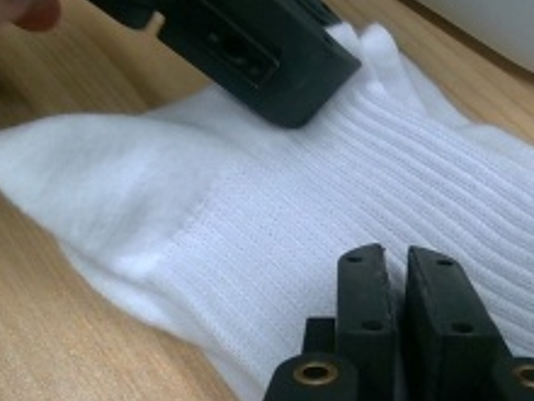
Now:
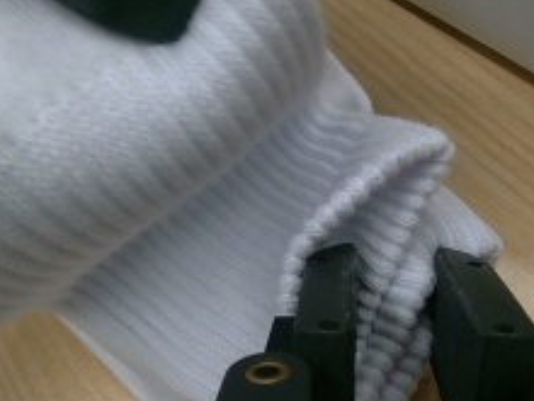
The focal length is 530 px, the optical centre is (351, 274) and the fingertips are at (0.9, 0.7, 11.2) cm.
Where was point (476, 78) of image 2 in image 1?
[426, 43]
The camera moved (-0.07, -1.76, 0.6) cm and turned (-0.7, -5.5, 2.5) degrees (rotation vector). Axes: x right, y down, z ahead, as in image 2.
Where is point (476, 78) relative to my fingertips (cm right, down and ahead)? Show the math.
In image 1: (426, 43)
Lens distortion: small
Without the rotation = (426, 43) rotated by (0.7, 5.5, -2.5) degrees = (469, 27)
Parallax in y = 27 - 78 = -51 px
Pixels from centre = 27 - 274 = -247 px
Depth = (focal length × move down - pixels from centre × move ahead) / parallax = (530 × (-1.76) - (-247) × 0.6) / (-51) = (-932.8 - (-148.2)) / (-51) = -784.6 / (-51) = 15.4 cm
Right of the camera = (x - centre x) × depth / focal length = (476 - 351) × 15.4 / 530 = 3.6 cm
Down from the camera = (y - centre y) × depth / focal length = (78 - 274) × 15.4 / 530 = -5.7 cm
Offset = (right, down, depth) - fingertips = (3.6, -5.7, 15.4) - (0.9, 0.7, 11.2) = (2.7, -6.4, 4.2) cm
Is that point where the fingertips would close? no
